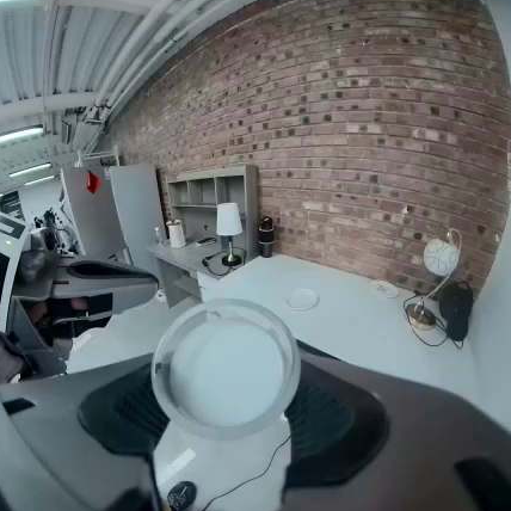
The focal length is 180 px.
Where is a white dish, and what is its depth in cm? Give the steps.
Location: (302, 300)
Edges: (285, 299), (318, 299)
Apparent span = 318 − 285 = 33 px
Physical span ≈ 14.5 cm
Depth = focal length × physical span ÷ apparent span = 180 × 14.5 ÷ 33 = 79.1 cm
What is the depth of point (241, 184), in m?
1.160
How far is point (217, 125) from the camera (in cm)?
110.0
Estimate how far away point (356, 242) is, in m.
0.846
